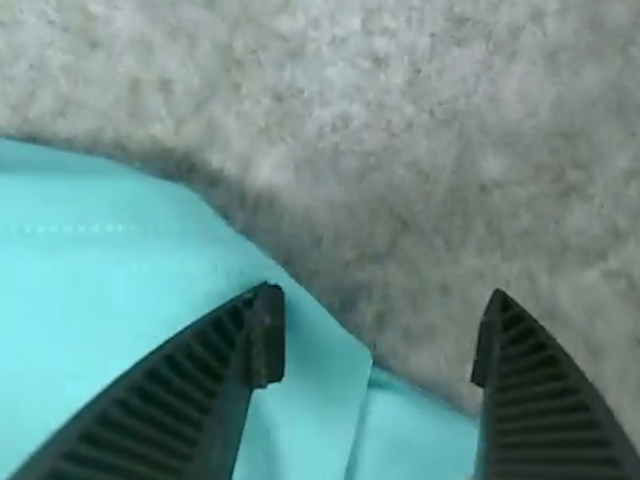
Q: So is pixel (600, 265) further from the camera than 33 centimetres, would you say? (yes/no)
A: no
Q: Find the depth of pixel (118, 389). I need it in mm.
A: 97 millimetres
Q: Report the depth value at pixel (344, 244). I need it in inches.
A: 5.3 inches
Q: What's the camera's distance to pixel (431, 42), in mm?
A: 126 millimetres
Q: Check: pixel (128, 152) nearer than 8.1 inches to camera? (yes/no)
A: yes
